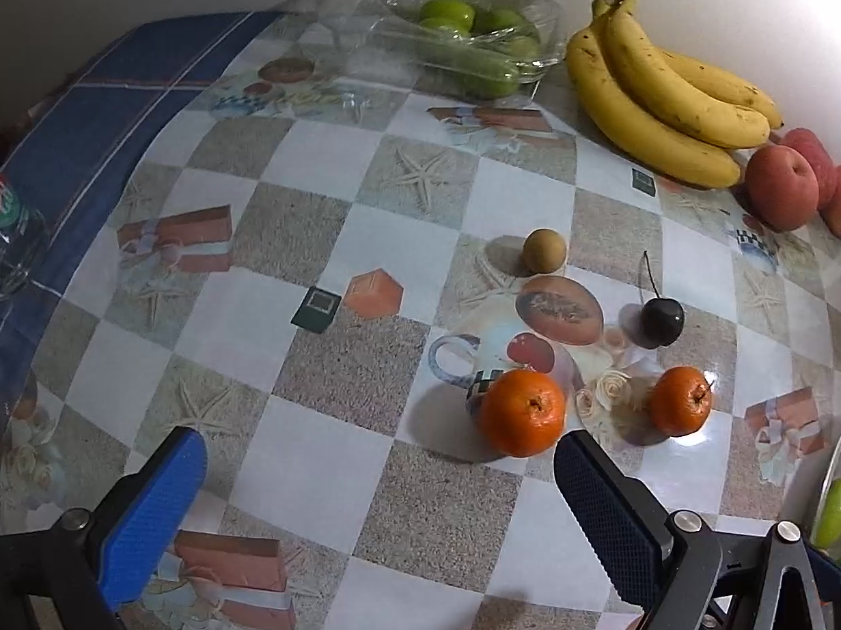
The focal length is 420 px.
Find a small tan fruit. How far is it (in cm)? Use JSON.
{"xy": [546, 250], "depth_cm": 21.1}
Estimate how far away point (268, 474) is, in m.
0.192
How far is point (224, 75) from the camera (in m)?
0.332
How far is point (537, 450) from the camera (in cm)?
16.8
